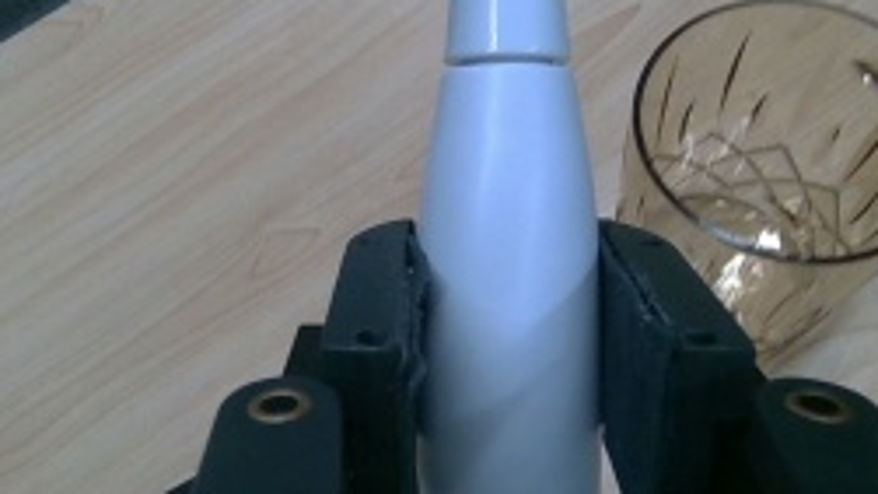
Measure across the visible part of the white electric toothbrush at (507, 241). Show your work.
Physical size ≈ 2.2 cm
Edge pixels: (421, 241), (596, 241)
Size in the image = 596 - 421 = 175 px
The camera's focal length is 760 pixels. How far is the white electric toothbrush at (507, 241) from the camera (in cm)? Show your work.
Distance from the camera = focal length · physical size / size in the image = 760 · 2.2 / 175 = 9.6 cm
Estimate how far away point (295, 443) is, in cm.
6.6
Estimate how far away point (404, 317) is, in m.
0.083
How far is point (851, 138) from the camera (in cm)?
21.6
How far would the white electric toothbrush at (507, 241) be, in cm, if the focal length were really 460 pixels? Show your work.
Distance from the camera = focal length · physical size / size in the image = 460 · 2.2 / 175 = 5.8 cm
